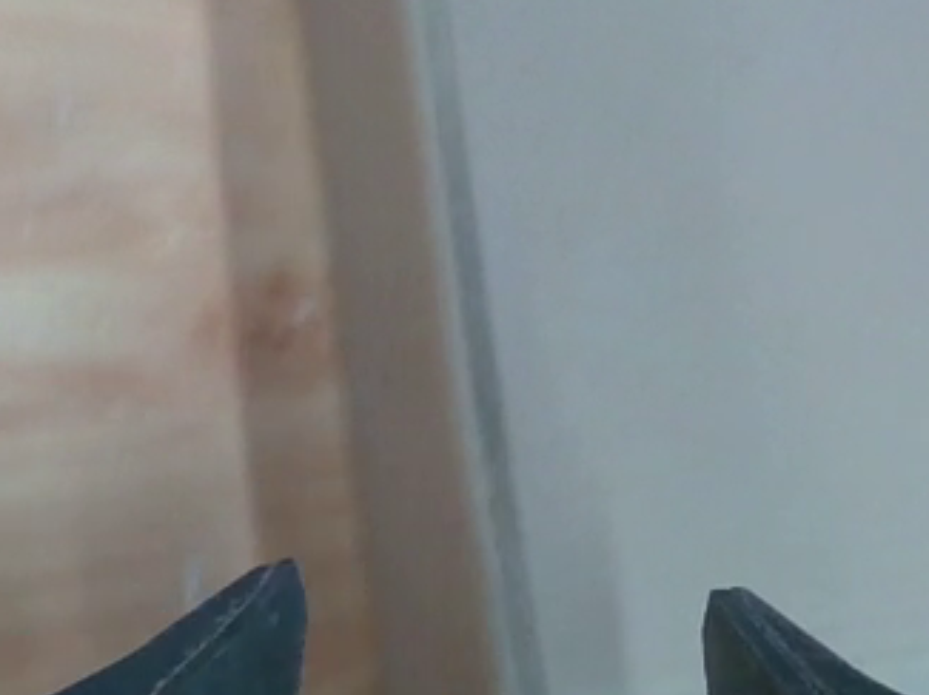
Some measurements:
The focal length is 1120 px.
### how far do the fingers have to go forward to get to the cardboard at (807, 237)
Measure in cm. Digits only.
10.3

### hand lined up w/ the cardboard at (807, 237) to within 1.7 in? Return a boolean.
false

